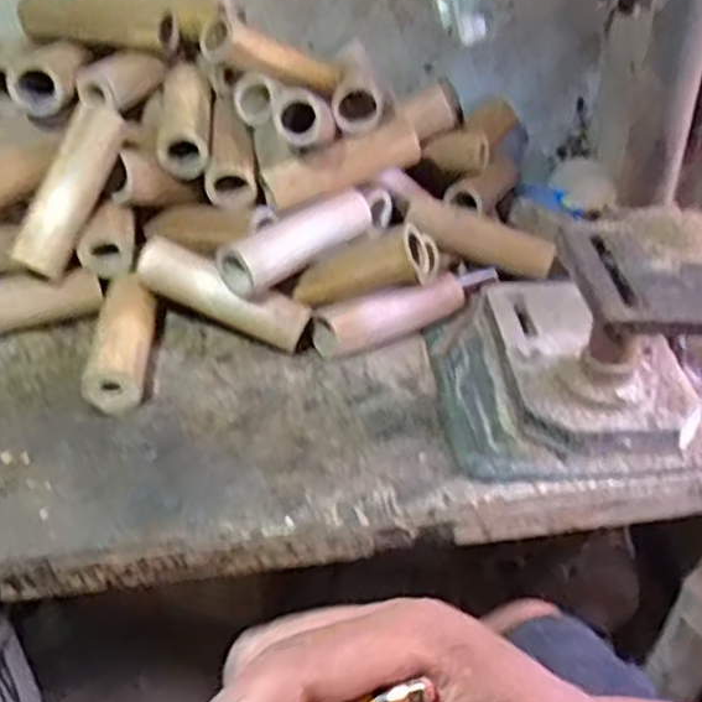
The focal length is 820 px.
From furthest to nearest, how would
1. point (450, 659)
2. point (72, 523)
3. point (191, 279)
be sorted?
point (191, 279)
point (72, 523)
point (450, 659)

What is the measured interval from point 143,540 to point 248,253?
0.996 ft

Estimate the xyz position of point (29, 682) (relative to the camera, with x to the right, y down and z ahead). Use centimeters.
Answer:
(-39.9, 41.4, 105.4)

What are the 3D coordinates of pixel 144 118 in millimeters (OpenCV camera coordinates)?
(-242, -275, 1016)

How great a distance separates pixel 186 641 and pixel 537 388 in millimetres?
672

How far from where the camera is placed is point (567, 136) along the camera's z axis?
4.130 feet

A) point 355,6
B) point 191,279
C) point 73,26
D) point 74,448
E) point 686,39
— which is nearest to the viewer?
point 686,39

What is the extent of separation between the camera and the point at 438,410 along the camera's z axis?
824mm

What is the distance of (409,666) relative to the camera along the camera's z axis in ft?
0.72

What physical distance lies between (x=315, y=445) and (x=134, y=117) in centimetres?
50.1

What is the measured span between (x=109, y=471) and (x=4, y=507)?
8.6 cm

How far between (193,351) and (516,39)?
2.202 feet

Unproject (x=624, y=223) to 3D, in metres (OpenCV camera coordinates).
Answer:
(0.219, -0.102, 0.645)

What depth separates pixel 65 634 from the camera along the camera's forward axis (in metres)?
1.11

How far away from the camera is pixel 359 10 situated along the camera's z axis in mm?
1132

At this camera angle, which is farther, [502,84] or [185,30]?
[502,84]

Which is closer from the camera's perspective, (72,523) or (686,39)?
(686,39)

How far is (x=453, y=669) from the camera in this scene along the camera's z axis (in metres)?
0.22

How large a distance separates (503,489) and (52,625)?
2.262 feet

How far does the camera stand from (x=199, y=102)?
3.158 ft

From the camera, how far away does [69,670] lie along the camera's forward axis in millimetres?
1103

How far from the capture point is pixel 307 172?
90.7 cm

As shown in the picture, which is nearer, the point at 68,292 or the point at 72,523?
the point at 72,523
